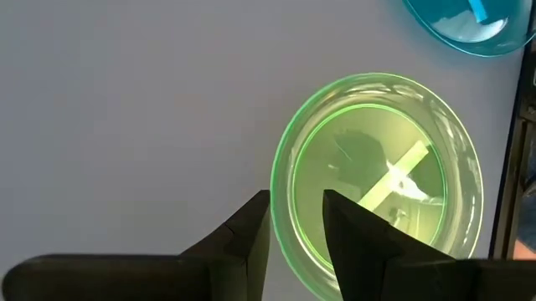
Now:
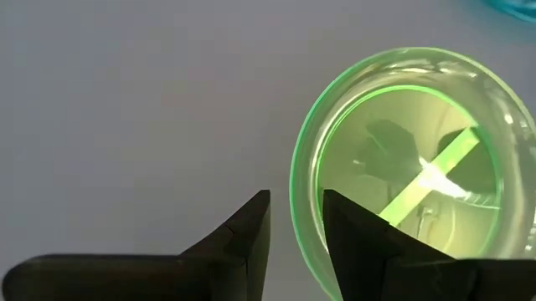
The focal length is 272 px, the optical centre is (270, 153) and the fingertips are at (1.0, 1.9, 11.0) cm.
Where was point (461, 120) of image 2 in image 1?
[416, 133]
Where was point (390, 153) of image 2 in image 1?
[357, 160]
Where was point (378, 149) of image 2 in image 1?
[346, 157]
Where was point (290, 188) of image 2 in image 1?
[270, 189]
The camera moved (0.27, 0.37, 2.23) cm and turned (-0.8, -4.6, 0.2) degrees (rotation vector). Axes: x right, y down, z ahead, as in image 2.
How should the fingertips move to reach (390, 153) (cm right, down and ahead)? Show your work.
In image 1: (357, 160)
Lens distortion: small
Without the rotation = (357, 160) rotated by (0.8, 4.6, -0.2) degrees = (382, 156)
Parallax in x = 382 - 390 = -8 px, too small to triangulate
Estimated depth ~ 16.9 cm
Right of the camera = (x - centre x) * depth / focal length = (390 - 270) * 16.9 / 272 = 7.5 cm
Down from the camera = (y - centre y) * depth / focal length = (153 - 153) * 16.9 / 272 = 0.0 cm
Offset = (right, down, depth) - fingertips = (7.5, 0.0, 16.9) - (1.0, 1.9, 11.0) = (6.5, -1.9, 5.9) cm
Between the fingers? no
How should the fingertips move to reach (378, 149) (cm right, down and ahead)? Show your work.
In image 1: (346, 157)
Lens distortion: small
Without the rotation = (346, 157) rotated by (0.8, 4.6, -0.2) degrees = (370, 153)
Parallax in x = 370 - 378 = -8 px, too small to triangulate
Estimated depth ~ 16.8 cm
Right of the camera = (x - centre x) * depth / focal length = (378 - 270) * 16.8 / 272 = 6.7 cm
Down from the camera = (y - centre y) * depth / focal length = (149 - 153) * 16.8 / 272 = -0.2 cm
Offset = (right, down, depth) - fingertips = (6.7, -0.2, 16.8) - (1.0, 1.9, 11.0) = (5.7, -2.1, 5.8) cm
Between the fingers? no
